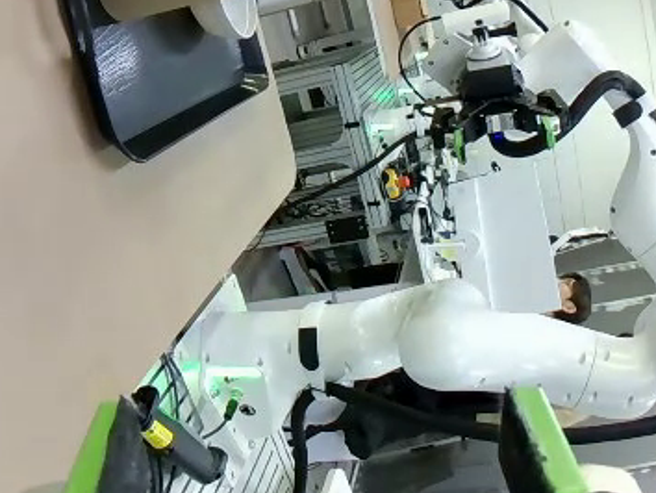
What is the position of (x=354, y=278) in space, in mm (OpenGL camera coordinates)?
(118, -144, -2973)

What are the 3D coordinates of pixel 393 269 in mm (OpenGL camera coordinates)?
(285, -102, -2911)

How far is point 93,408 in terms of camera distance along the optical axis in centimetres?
48.0

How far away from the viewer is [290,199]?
2.615 meters

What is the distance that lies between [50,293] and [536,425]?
417 mm

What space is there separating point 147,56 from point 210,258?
22.1cm

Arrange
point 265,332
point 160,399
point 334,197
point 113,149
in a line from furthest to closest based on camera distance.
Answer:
1. point 334,197
2. point 265,332
3. point 160,399
4. point 113,149

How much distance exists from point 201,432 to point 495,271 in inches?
71.01

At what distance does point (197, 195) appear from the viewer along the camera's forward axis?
2.289 feet

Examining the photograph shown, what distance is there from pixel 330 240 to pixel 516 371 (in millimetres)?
1689

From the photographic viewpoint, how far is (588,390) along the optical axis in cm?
77.6

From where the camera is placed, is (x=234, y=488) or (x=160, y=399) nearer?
(x=160, y=399)

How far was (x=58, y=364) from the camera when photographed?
0.451m

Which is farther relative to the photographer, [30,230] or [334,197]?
[334,197]

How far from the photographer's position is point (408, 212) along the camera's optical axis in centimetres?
255.9

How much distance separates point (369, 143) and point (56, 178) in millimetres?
1906

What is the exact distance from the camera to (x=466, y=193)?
8.483 ft

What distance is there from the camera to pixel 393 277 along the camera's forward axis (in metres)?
2.903

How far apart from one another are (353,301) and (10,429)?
0.597 metres

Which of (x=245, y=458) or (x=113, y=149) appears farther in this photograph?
(x=245, y=458)

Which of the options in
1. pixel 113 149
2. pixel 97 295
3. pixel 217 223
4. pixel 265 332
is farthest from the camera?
pixel 265 332

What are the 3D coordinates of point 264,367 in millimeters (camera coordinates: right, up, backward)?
(-87, -164, -898)

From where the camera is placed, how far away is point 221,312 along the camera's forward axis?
3.181 feet
